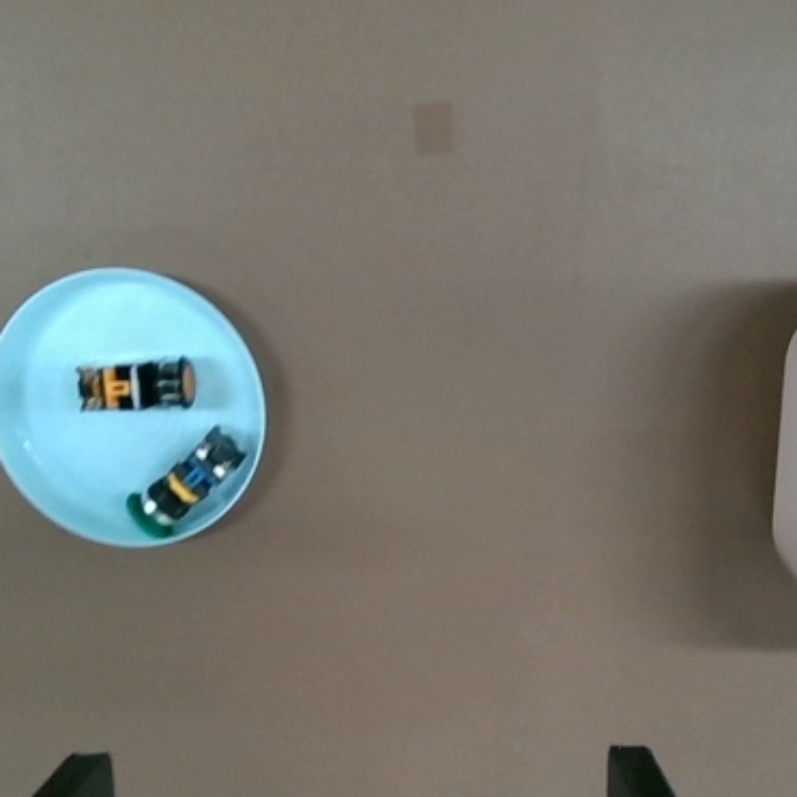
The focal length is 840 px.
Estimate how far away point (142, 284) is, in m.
0.539
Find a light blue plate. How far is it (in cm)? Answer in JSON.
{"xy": [76, 462], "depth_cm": 57.3}
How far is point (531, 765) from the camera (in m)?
0.615
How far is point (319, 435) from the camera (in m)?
0.564
